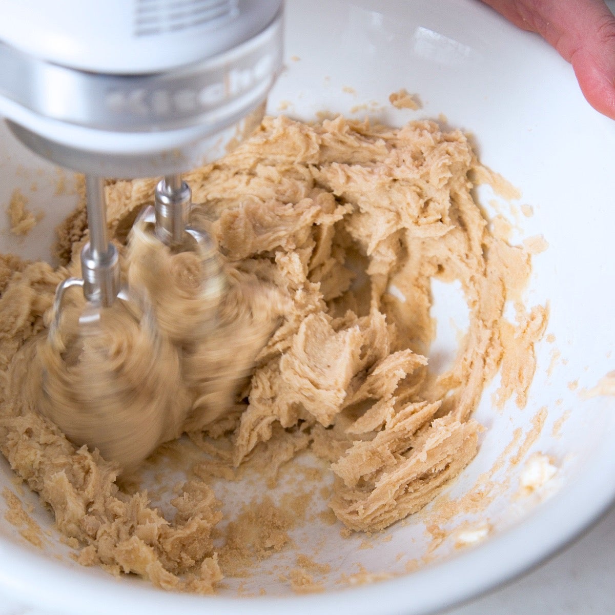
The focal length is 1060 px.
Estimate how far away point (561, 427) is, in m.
0.435
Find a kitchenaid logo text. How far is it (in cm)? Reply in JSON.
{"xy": [190, 92], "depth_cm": 30.9}
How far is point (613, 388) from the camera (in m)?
0.417
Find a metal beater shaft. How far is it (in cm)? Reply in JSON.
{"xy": [98, 250], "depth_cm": 41.7}
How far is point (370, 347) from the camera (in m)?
0.548
